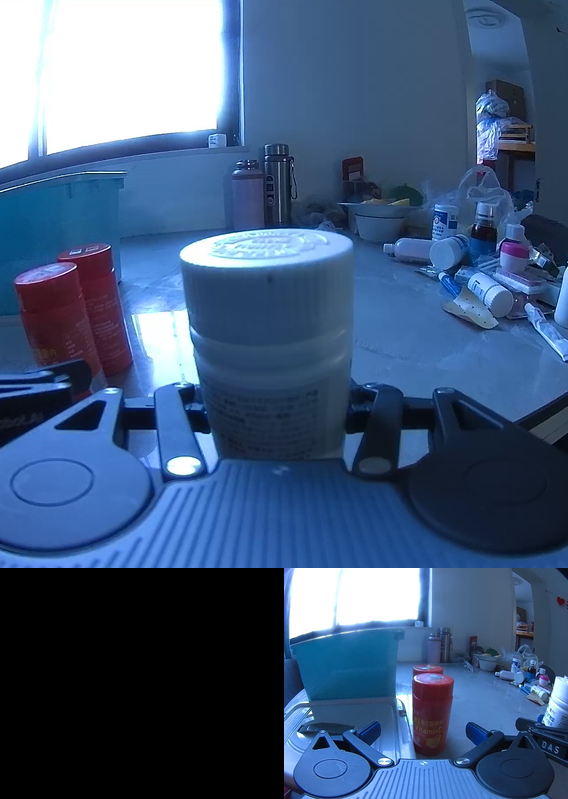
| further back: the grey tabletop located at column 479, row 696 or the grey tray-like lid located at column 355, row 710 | The grey tabletop. |
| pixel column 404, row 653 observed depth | 0.872 metres. |
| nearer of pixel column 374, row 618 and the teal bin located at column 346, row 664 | The teal bin located at column 346, row 664. |
